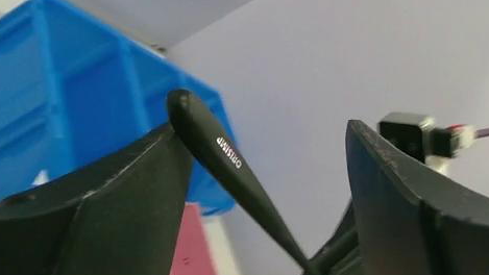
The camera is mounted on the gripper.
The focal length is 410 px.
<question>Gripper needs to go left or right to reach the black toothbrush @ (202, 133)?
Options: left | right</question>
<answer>left</answer>
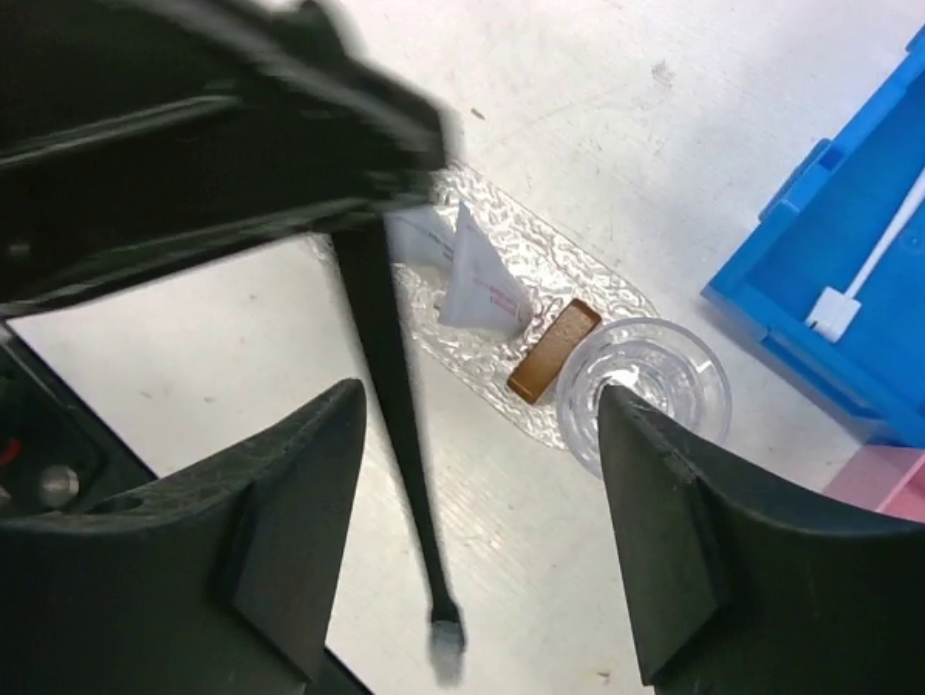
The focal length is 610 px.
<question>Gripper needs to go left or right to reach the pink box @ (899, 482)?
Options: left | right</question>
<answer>right</answer>
